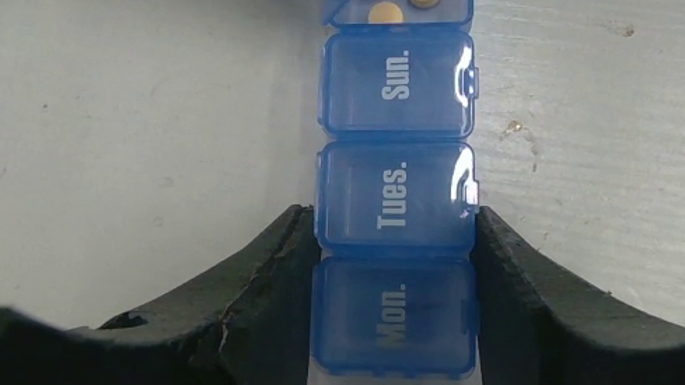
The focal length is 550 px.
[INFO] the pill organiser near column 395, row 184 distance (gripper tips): 1.9 cm
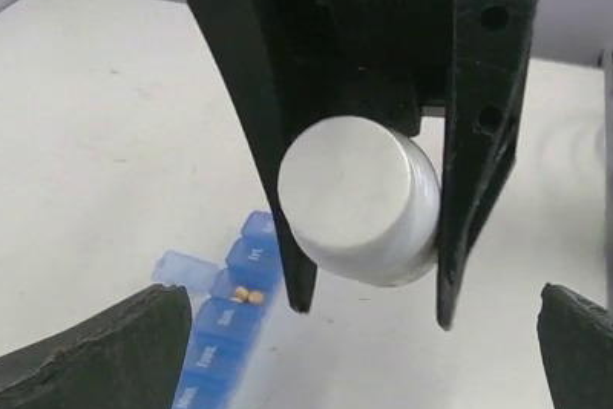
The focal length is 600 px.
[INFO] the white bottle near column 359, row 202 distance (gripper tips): 3.1 cm
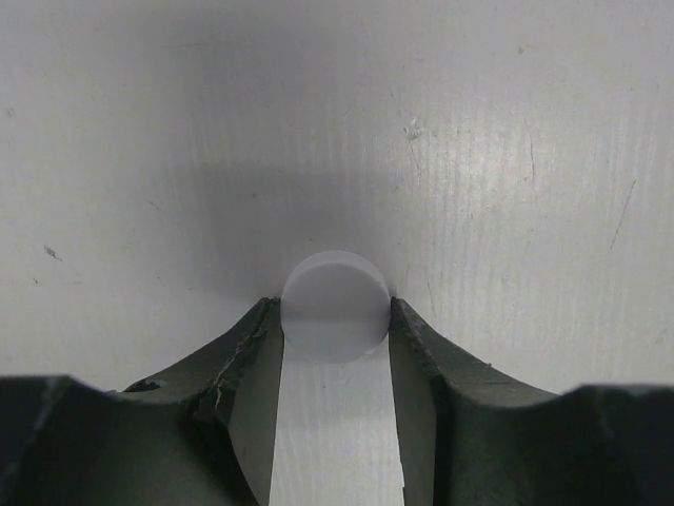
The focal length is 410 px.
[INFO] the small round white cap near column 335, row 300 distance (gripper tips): 1.2 cm
